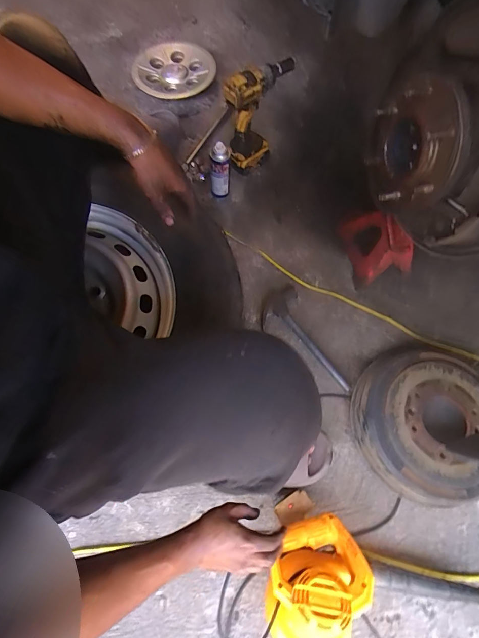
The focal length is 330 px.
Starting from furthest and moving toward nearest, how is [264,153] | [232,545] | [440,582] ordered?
1. [264,153]
2. [440,582]
3. [232,545]

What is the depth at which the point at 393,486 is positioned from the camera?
687mm

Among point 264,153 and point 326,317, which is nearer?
point 326,317

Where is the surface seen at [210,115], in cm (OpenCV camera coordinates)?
(-9.1, -64.2, 104.1)

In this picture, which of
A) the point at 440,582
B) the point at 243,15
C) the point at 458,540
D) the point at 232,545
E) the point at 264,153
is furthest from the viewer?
the point at 243,15

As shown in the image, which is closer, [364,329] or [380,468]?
[380,468]

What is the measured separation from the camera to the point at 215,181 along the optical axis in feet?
2.818

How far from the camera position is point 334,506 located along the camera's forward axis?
2.284 ft

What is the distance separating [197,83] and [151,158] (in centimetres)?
79.5

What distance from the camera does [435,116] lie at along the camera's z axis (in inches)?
16.86

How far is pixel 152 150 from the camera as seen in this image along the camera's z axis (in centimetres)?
44.2

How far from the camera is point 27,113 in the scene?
392 mm

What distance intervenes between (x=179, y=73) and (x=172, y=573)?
126.4cm

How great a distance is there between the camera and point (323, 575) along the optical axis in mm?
519

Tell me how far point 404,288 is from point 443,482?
1.586 ft

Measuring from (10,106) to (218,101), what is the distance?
2.718ft

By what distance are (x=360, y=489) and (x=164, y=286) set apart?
597mm

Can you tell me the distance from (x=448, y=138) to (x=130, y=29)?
1.236 m

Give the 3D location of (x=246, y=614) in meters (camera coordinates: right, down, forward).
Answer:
(0.013, 0.565, 0.628)

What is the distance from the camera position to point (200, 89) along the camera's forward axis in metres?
1.054

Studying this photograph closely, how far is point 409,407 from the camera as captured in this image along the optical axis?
0.689 meters

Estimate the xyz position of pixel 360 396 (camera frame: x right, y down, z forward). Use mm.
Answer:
(269, 172, 734)
